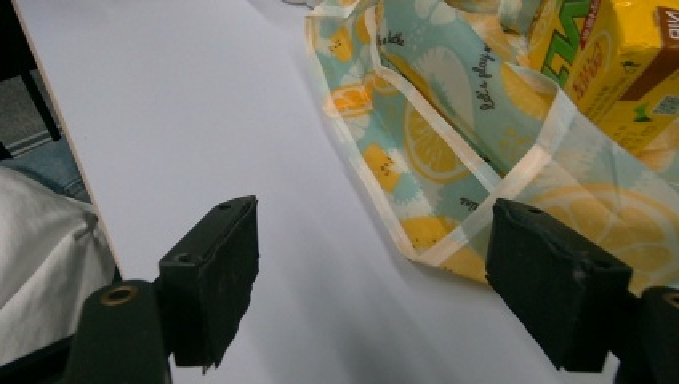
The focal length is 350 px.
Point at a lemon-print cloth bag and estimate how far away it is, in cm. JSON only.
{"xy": [465, 133], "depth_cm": 14.8}
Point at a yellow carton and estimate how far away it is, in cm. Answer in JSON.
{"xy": [602, 42], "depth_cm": 14.3}
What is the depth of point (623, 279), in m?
0.062
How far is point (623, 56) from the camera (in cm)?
13.1
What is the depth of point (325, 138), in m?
0.191
